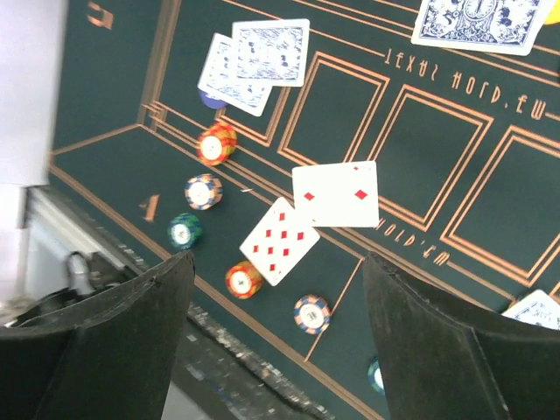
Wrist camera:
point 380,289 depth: 4.9 inches
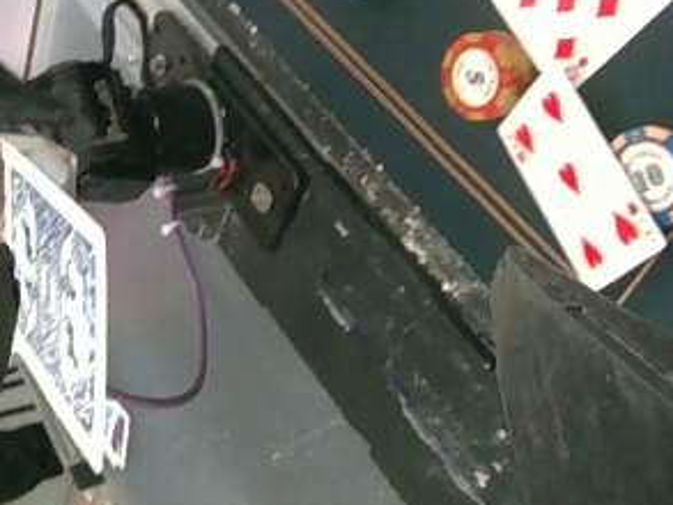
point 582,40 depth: 15.4 inches
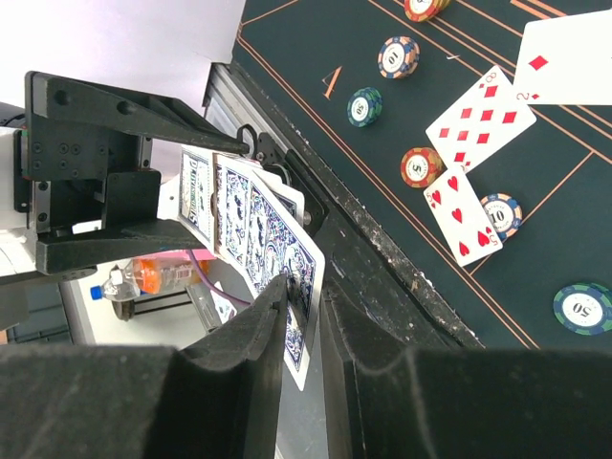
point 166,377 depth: 1.3 inches
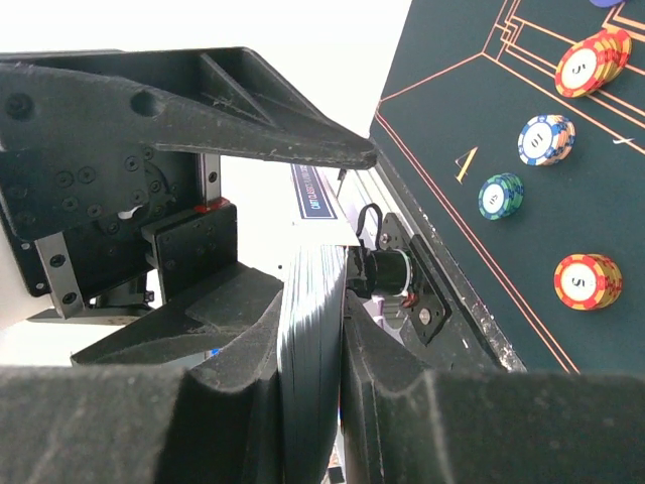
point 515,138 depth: 14.6 inches
